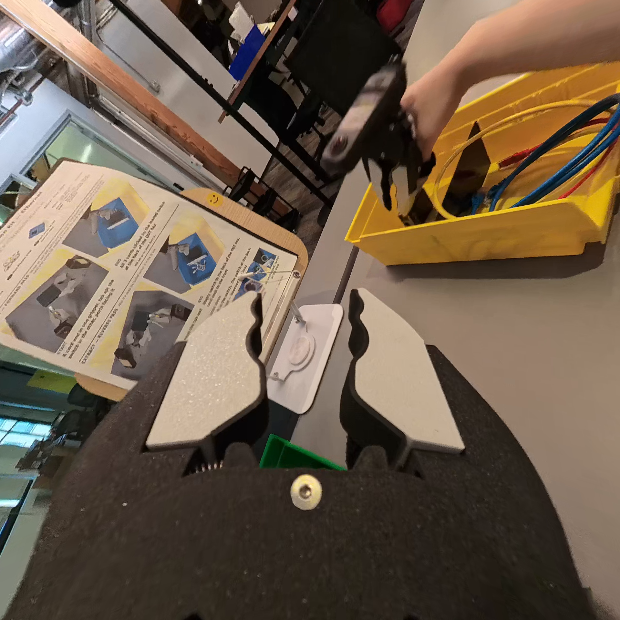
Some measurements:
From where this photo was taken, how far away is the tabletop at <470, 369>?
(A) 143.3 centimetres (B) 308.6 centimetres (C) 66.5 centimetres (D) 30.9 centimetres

D

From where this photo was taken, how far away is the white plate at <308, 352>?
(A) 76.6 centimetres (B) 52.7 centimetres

B

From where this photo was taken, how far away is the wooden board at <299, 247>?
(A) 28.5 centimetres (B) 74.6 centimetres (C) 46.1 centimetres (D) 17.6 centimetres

C

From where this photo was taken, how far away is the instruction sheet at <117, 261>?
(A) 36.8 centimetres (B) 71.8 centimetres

A

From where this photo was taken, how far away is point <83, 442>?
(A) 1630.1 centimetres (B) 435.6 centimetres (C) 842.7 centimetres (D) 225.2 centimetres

B

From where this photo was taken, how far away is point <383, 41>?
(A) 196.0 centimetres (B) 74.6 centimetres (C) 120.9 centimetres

C

